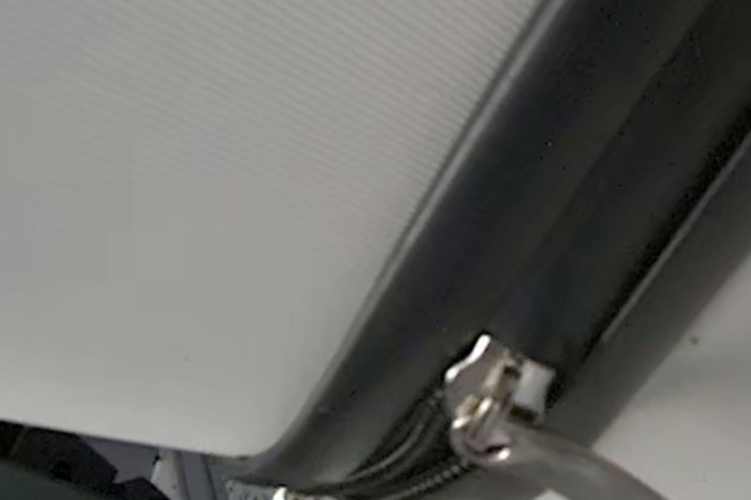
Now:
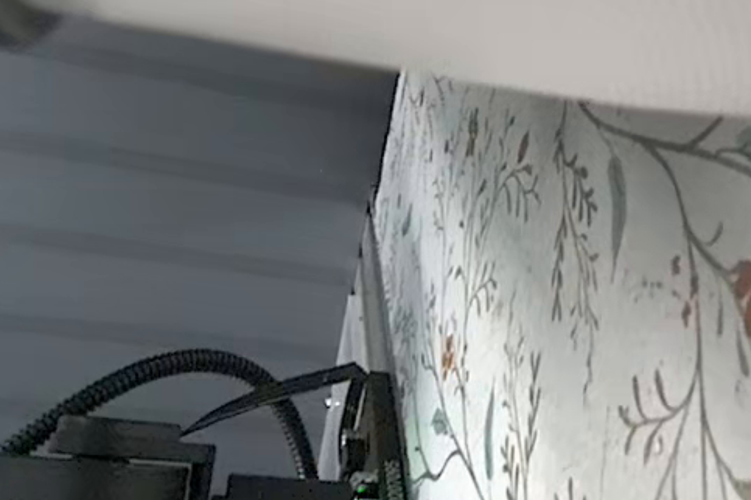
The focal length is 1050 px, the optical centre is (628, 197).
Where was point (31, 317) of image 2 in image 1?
out of view
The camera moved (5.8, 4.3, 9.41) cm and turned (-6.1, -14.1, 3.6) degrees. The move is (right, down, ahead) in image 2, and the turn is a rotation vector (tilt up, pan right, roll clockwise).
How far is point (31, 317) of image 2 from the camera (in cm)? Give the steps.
Match in image 1: out of view, so can't triangulate
Depth by eye ≈ 67.4 cm
